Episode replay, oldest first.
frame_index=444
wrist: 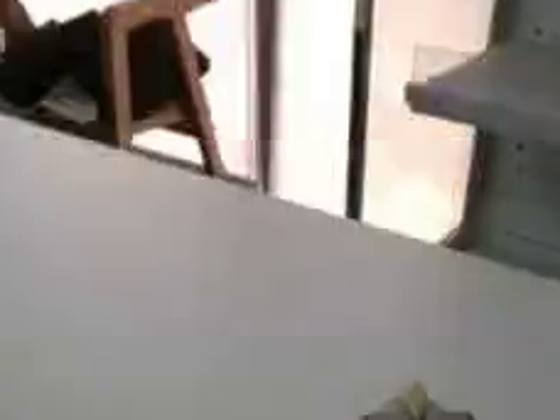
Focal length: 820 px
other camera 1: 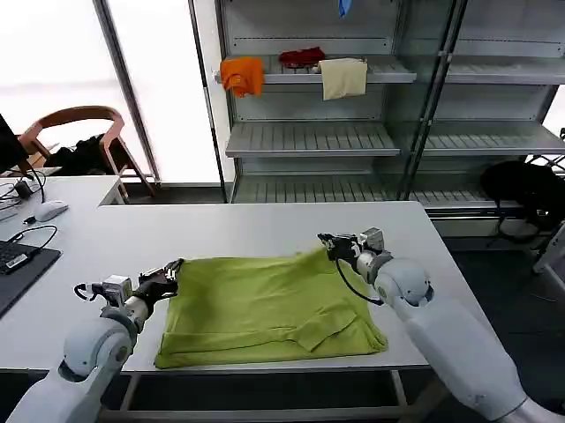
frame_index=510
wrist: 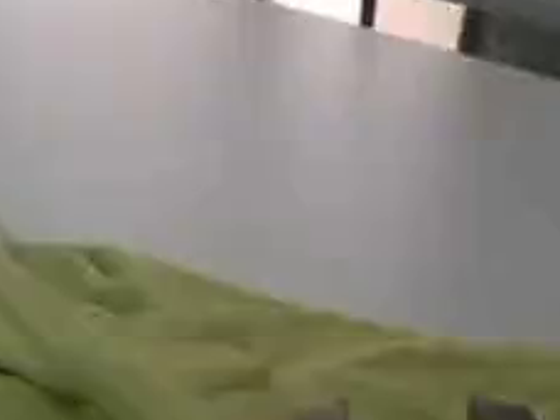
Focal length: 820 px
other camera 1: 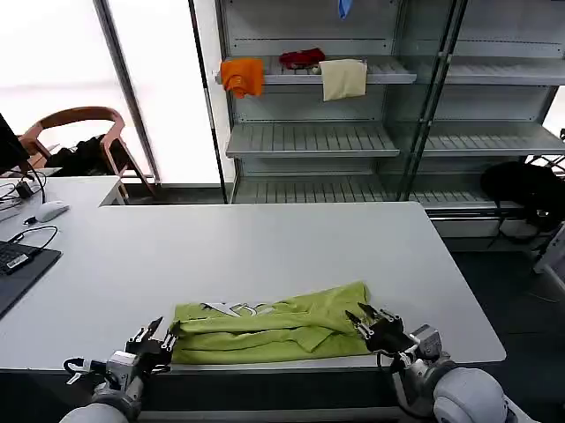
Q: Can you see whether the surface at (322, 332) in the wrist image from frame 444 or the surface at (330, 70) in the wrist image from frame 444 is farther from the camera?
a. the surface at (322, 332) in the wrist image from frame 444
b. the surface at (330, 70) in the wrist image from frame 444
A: b
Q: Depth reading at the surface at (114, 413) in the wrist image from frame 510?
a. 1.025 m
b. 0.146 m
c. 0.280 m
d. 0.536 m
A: c
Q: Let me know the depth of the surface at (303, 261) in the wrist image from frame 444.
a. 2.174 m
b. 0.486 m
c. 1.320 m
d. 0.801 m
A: b
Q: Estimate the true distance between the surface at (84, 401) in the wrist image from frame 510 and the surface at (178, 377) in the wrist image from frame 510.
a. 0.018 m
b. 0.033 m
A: b
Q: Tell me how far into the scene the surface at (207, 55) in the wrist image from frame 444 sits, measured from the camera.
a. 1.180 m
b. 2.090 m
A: b
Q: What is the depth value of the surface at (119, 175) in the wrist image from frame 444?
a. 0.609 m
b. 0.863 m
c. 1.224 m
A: a
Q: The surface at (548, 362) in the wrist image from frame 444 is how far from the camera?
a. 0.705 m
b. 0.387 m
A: b
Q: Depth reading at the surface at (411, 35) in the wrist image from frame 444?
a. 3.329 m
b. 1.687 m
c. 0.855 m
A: b
